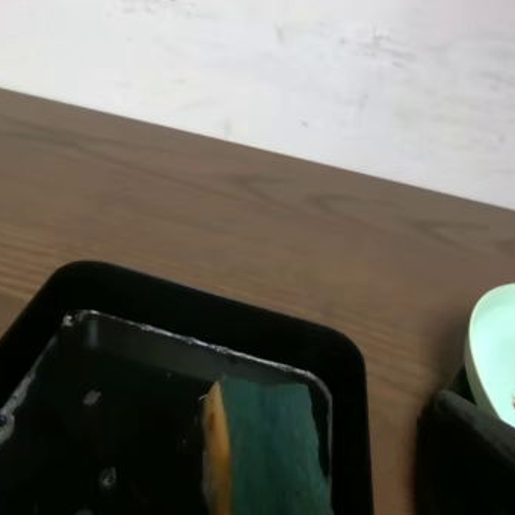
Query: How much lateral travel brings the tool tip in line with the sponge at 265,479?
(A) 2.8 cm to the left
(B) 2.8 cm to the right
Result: (B) 2.8 cm to the right
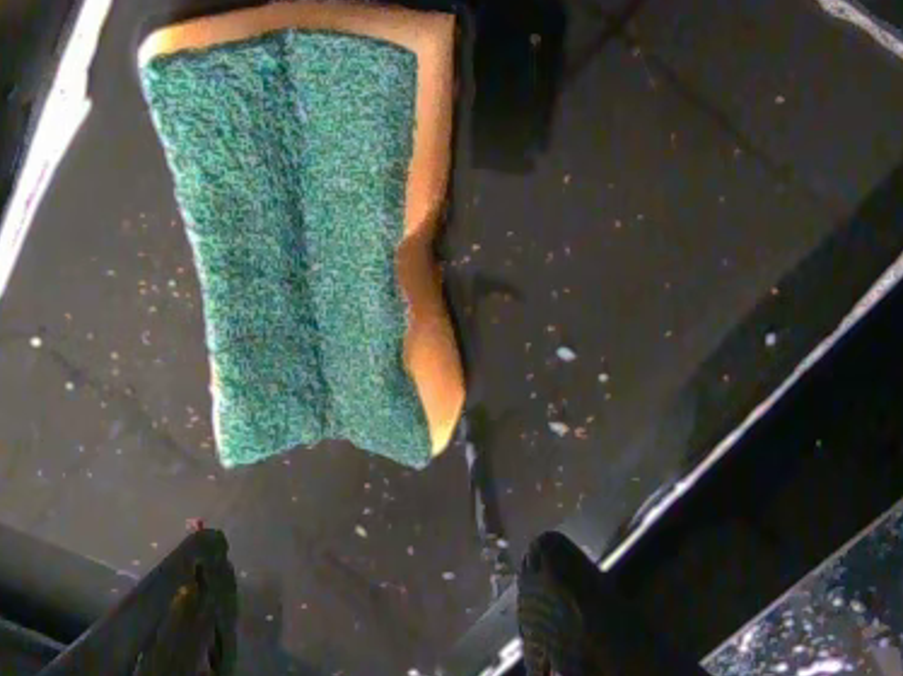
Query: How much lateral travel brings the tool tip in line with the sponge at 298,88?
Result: 1.2 cm to the left
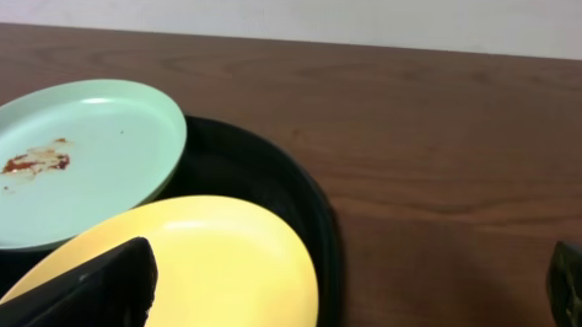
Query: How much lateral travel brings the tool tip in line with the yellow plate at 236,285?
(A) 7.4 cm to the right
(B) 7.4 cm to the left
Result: (B) 7.4 cm to the left
